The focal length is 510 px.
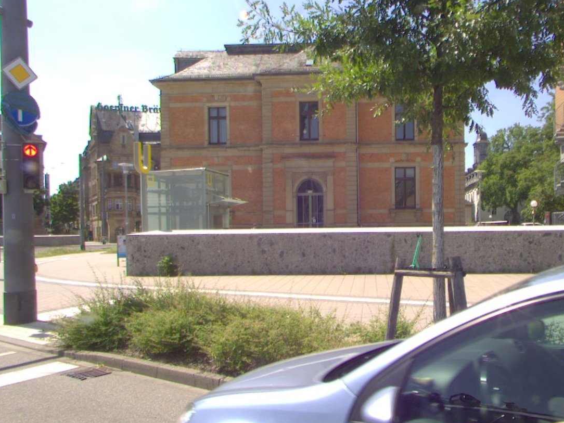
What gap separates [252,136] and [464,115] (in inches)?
1173

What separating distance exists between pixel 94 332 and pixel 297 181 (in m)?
26.3

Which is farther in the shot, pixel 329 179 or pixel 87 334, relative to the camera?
pixel 329 179

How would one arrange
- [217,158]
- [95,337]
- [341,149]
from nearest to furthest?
[95,337] → [341,149] → [217,158]

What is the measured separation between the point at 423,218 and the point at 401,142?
4985 mm

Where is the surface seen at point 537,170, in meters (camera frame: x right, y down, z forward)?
(31.41, -4.90, 59.81)

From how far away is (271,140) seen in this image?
33404 mm

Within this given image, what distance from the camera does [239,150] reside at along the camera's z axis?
113 feet

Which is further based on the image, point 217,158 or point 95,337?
point 217,158

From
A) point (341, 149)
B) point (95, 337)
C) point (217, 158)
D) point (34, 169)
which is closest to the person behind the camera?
point (95, 337)

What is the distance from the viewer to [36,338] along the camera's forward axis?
27.2 feet

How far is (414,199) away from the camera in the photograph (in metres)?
37.5

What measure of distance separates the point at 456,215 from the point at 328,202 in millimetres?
8268

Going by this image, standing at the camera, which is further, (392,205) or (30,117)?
(392,205)

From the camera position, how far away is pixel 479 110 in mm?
4758

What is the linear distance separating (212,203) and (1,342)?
17241 millimetres

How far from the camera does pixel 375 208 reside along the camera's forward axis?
1294 inches

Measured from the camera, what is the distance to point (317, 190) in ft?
128

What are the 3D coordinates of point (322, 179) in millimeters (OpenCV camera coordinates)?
(2666, -1938, 32751)

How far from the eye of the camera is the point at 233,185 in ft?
113

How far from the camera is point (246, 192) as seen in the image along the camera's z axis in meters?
34.4

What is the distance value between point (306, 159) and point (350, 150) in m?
2.83

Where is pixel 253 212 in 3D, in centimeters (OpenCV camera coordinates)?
(-181, 5, 3427)
